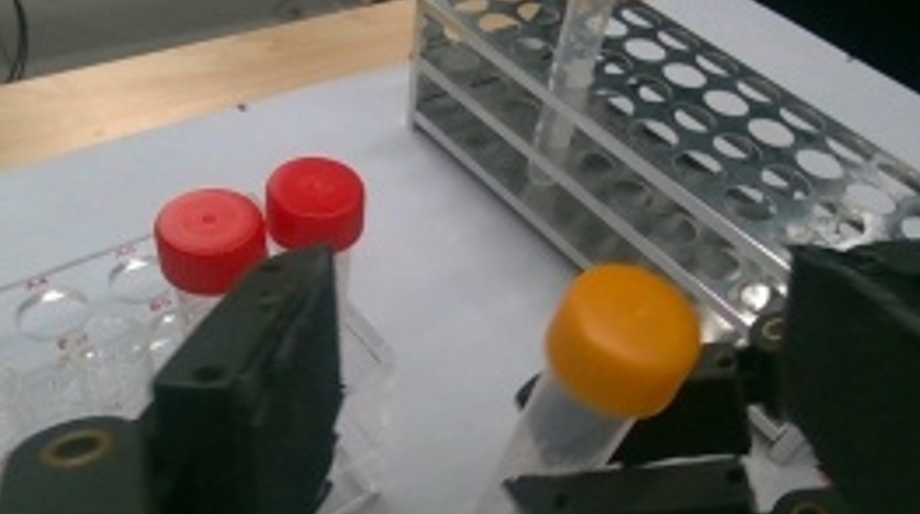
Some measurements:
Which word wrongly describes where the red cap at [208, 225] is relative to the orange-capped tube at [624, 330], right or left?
Right

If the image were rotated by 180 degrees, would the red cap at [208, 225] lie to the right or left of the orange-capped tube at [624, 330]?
Right

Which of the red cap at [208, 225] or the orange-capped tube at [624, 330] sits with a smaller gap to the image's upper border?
The red cap

